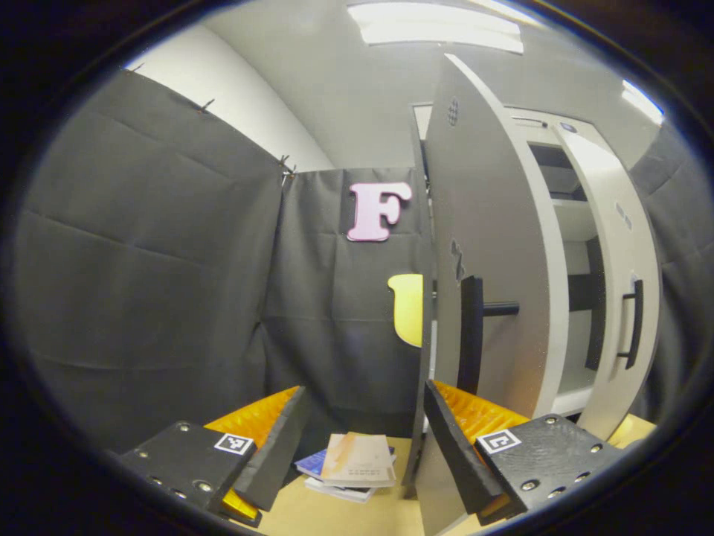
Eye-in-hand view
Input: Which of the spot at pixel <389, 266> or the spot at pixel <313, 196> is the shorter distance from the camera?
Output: The spot at pixel <389, 266>.
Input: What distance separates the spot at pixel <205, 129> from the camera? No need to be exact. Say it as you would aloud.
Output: Sixty-eight centimetres.
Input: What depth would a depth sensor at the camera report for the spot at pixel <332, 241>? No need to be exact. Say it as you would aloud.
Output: One hundred four centimetres.
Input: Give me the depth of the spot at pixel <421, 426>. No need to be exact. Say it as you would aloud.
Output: Thirty-two centimetres.
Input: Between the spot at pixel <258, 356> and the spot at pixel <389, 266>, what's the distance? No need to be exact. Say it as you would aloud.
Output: Sixty-nine centimetres.
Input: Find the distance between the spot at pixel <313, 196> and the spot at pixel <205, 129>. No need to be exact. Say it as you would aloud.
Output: Sixty-seven centimetres.
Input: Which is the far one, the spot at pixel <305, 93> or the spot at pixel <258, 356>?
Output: The spot at pixel <305, 93>.
